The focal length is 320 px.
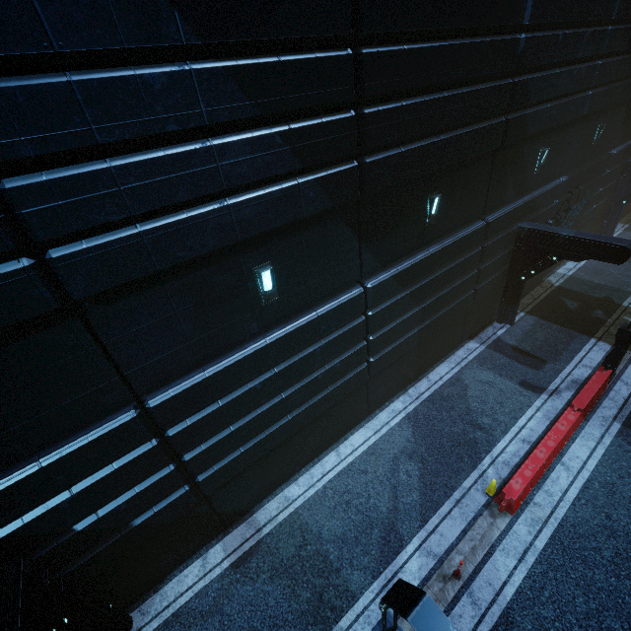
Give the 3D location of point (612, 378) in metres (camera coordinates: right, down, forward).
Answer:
(11.20, 2.36, 11.89)

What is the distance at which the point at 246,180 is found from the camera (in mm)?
5523

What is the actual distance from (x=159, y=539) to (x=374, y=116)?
36.8 ft

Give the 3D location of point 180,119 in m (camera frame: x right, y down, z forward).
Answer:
(-1.96, -2.85, 4.59)

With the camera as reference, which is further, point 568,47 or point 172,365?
point 568,47

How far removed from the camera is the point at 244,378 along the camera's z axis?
729 cm

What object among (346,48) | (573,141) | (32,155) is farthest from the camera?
(573,141)

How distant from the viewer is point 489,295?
1451 cm

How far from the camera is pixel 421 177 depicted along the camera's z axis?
854cm

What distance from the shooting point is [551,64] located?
983 centimetres

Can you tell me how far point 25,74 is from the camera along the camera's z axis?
3.69 m

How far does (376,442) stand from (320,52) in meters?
11.0

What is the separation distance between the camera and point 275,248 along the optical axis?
6.67 meters

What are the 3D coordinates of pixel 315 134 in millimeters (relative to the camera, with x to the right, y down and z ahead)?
(9, -3418, 5961)

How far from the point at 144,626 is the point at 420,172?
533 inches

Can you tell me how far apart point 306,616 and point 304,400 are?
5125 millimetres

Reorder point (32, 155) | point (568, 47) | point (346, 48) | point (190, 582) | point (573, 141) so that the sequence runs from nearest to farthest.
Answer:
point (32, 155) < point (346, 48) < point (190, 582) < point (568, 47) < point (573, 141)

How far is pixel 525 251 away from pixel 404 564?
12.2 meters

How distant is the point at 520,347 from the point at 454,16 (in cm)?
1239

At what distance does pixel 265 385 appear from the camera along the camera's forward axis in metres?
7.80

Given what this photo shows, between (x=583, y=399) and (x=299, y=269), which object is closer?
(x=299, y=269)

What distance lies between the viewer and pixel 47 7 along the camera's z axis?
136 inches

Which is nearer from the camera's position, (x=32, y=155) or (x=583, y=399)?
(x=32, y=155)
